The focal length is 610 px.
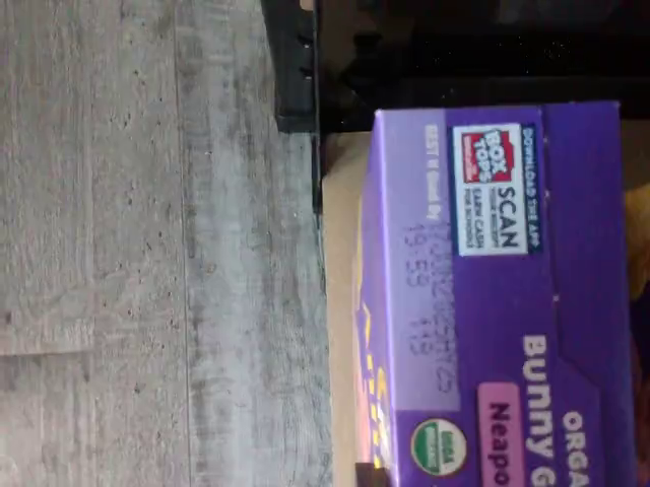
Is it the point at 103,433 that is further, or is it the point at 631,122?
the point at 103,433

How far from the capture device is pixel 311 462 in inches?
15.08

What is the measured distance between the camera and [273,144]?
0.403 meters

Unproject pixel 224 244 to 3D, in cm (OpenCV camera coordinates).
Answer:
(-7.0, -0.7, 39.5)

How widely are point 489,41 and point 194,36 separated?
0.230 meters

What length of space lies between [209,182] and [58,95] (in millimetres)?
113

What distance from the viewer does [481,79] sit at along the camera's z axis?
0.279 meters

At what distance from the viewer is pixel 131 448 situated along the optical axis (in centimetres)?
37.9

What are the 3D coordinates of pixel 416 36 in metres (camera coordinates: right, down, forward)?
(0.032, -0.084, 0.238)

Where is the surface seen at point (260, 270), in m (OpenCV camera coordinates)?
(-0.047, 0.010, 0.394)

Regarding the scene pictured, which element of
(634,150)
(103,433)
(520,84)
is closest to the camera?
(520,84)

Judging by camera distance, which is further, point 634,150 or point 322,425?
point 322,425

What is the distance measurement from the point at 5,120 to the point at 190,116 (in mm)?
118

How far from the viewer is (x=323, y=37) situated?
0.769ft

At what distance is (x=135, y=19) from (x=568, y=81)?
0.915ft

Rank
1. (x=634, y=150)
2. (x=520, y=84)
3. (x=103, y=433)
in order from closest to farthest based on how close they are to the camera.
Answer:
1. (x=520, y=84)
2. (x=634, y=150)
3. (x=103, y=433)

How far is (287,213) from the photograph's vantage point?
0.399 meters

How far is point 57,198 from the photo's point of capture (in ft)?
1.291

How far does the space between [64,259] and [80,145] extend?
0.074 m

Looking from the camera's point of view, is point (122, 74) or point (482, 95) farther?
point (122, 74)

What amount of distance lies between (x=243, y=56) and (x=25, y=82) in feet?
0.464

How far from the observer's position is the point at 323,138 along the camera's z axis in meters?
0.329

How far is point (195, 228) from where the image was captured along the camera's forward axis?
39.5 centimetres
